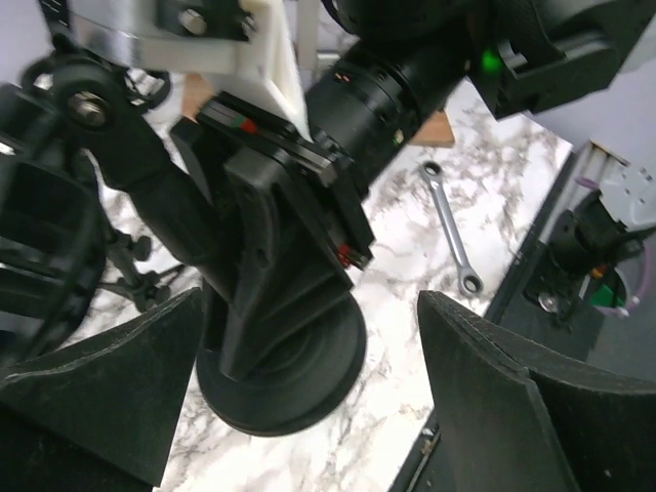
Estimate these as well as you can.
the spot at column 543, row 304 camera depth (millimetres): 552
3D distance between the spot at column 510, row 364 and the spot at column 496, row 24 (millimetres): 162
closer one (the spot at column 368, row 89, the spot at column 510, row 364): spot at column 510, row 364
